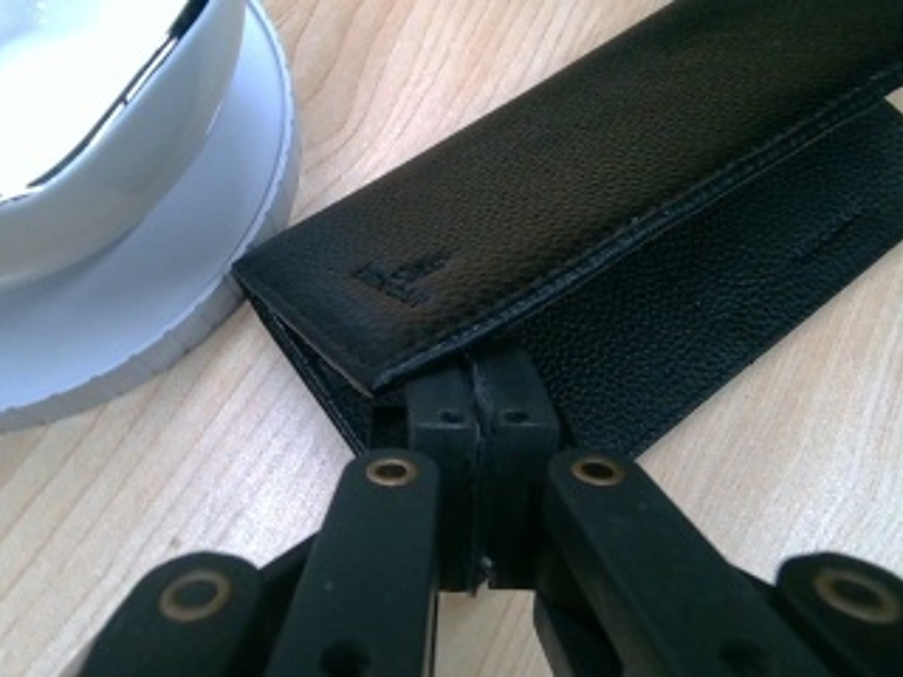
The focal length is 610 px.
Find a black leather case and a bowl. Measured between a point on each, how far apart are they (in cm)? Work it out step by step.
Black leather case: pixel (625, 229), depth ~ 9.7 cm
Bowl: pixel (7, 119), depth ~ 16.6 cm
Gap across the image ~ 14.9 cm
Depth gap = 16.6 - 9.7 = 6.9 cm
Total distance = sqrt(gap across the image**2 + depth gap**2) = sqrt(14.9**2 + 6.9**2) = 16.4 cm
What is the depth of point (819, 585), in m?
0.057
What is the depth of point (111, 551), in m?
0.147
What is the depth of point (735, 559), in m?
0.150
